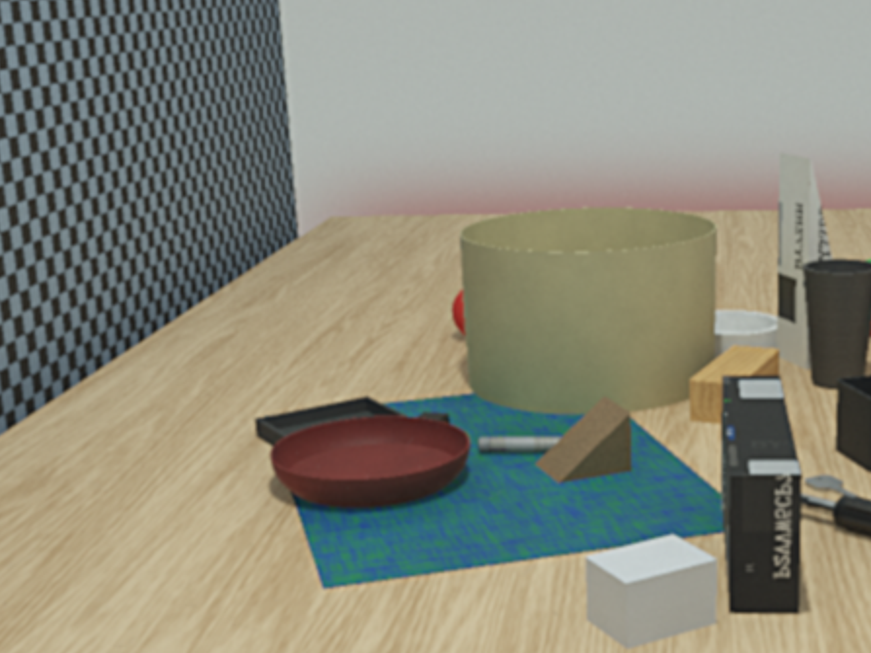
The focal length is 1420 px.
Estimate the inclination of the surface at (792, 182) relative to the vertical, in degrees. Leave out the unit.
0

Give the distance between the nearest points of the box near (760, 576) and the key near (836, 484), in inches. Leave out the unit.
0.9

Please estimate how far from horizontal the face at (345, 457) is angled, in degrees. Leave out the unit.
1

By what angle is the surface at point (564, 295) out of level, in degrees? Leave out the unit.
90

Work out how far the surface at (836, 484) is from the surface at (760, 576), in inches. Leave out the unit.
8.5

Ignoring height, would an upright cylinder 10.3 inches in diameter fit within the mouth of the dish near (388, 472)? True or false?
false

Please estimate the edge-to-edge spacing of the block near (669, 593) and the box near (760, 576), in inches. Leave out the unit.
0.5

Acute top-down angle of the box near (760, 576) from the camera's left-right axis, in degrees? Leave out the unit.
80

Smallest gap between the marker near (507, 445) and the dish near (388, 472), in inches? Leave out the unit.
0.8

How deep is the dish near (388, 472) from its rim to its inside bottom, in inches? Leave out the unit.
0.8

